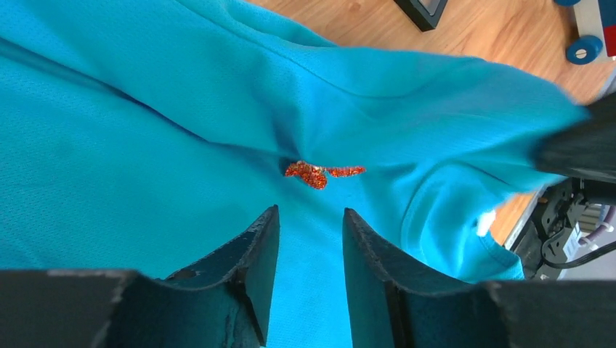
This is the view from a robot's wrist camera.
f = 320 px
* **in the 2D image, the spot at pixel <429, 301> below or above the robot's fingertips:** Below
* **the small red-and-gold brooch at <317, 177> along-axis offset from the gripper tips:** 0.033 metres
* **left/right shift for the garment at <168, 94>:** Left by 0.060 metres
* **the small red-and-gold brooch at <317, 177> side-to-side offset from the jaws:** Right by 0.004 metres
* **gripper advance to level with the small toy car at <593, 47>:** 0.221 metres
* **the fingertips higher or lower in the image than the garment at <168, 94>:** Lower
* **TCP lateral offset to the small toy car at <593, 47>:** Right by 0.284 metres
